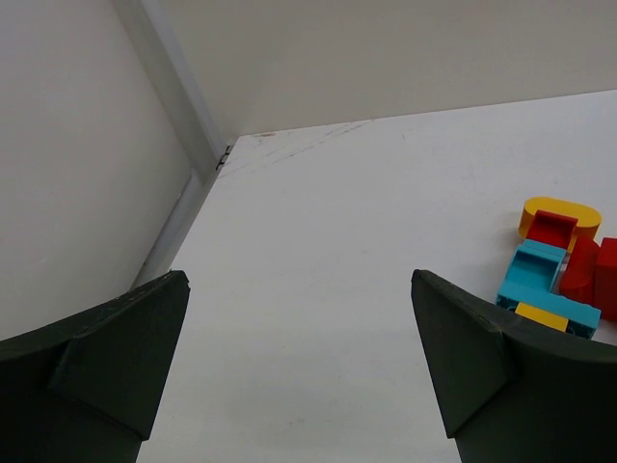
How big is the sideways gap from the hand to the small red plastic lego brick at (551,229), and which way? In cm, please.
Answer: Maybe 21.4 centimetres right.
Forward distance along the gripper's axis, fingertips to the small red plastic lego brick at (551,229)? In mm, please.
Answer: That'd be 126 millimetres.
